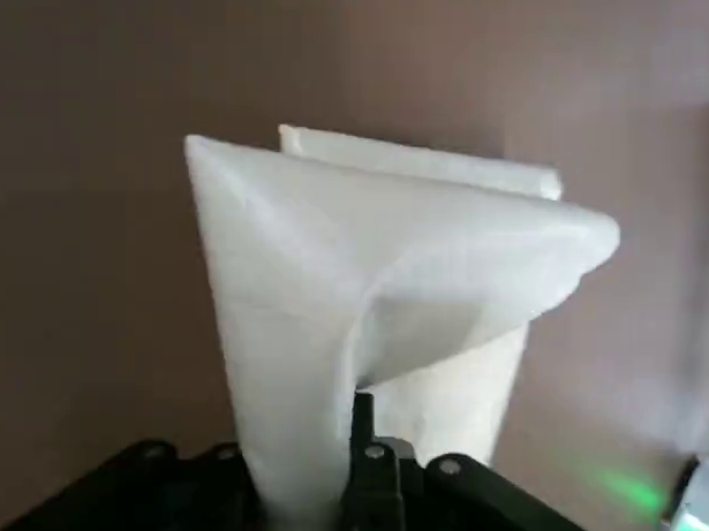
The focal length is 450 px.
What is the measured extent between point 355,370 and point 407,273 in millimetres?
45

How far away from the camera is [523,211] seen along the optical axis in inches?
7.20

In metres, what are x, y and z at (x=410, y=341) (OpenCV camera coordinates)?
(0.023, 0.031, 0.184)

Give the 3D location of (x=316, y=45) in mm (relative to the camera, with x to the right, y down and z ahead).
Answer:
(-16, -96, 195)

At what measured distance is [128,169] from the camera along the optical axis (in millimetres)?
161

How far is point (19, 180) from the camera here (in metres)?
0.144

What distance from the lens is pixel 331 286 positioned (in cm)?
13.9

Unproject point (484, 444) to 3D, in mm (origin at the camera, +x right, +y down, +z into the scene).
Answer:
(88, 120, 297)

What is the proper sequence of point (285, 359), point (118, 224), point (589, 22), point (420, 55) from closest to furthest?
1. point (285, 359)
2. point (118, 224)
3. point (420, 55)
4. point (589, 22)

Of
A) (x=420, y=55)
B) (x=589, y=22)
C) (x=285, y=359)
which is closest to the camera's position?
(x=285, y=359)

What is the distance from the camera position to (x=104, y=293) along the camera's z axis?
0.534 ft

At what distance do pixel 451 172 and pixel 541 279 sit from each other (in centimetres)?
6.5

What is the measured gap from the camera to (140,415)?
177mm

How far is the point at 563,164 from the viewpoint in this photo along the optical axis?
31.9 cm

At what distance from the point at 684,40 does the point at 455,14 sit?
0.964ft

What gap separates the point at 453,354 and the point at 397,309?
53 millimetres

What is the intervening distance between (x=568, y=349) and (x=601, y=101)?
0.655ft

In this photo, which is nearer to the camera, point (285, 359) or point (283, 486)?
point (283, 486)

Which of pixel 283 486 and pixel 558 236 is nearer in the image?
pixel 283 486

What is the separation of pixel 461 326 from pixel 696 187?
451 millimetres

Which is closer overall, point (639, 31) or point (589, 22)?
point (589, 22)

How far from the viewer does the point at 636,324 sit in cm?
45.6

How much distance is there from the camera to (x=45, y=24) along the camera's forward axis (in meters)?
0.141
